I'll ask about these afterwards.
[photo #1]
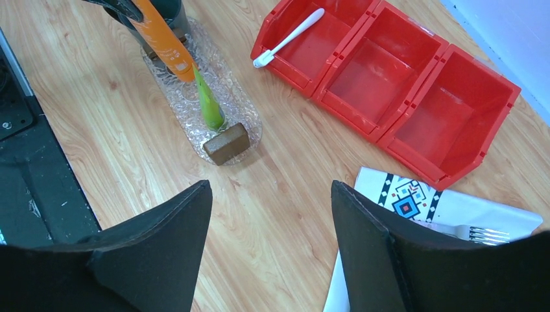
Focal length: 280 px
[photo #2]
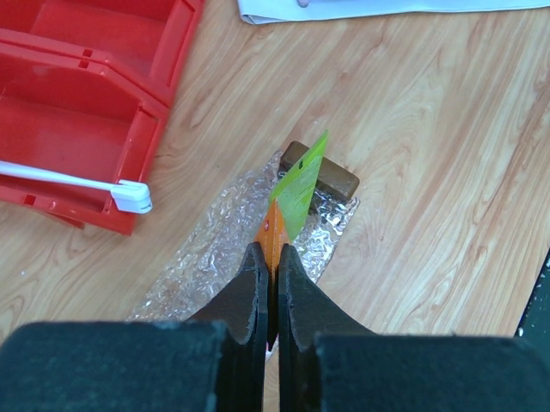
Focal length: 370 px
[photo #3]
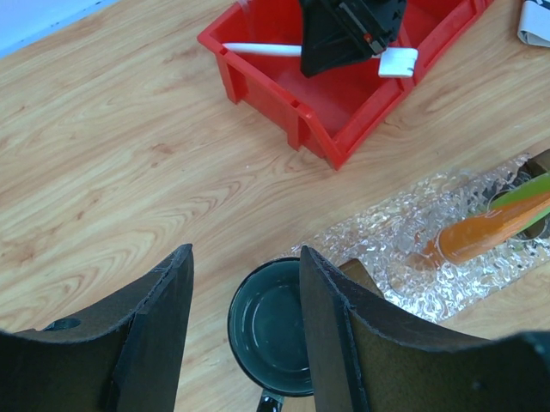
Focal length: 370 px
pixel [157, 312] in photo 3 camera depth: 8.5 centimetres.
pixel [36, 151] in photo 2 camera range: 34.6 centimetres.
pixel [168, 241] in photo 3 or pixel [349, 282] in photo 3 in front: Pixel [349, 282] in photo 3.
